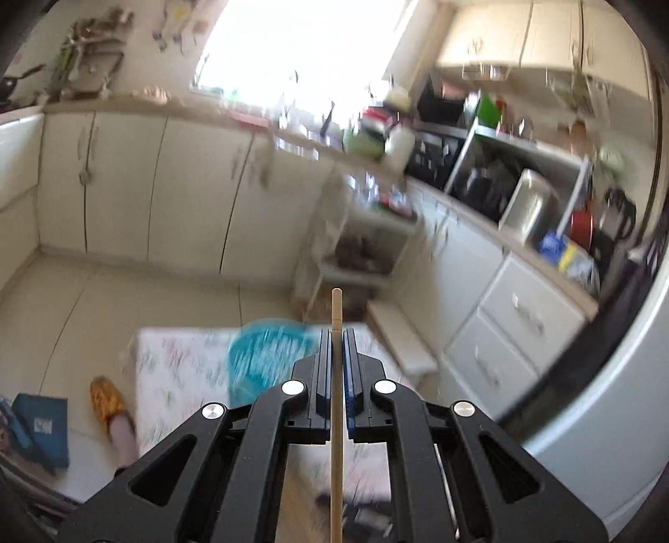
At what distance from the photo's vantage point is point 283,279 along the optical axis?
1285 mm

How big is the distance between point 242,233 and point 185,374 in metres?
0.83

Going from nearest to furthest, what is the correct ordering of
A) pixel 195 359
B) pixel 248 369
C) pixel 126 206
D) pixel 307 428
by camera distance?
1. pixel 307 428
2. pixel 248 369
3. pixel 195 359
4. pixel 126 206

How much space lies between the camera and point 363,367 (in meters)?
0.09

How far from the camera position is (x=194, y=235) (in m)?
1.00

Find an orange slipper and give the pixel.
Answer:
(107, 398)

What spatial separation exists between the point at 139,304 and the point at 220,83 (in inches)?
49.75

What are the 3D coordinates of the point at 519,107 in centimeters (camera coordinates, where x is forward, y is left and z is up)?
(101.1, -114.1, 100.0)

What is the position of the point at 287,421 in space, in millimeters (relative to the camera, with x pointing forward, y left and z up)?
(67, 14, -45)

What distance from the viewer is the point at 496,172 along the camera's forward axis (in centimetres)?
98.3

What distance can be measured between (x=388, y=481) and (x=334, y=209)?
935 millimetres

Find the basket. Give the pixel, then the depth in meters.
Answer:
[267, 351], 0.285 meters

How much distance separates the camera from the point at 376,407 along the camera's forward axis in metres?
0.07

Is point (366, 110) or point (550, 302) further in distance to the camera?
point (366, 110)

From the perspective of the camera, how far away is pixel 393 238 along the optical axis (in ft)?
3.96

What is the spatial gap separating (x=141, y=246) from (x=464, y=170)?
157.7 cm

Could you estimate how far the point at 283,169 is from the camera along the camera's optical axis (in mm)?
869

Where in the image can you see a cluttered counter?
(523,200)

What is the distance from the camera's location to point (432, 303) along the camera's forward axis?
962mm

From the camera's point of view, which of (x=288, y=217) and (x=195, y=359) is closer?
(x=195, y=359)
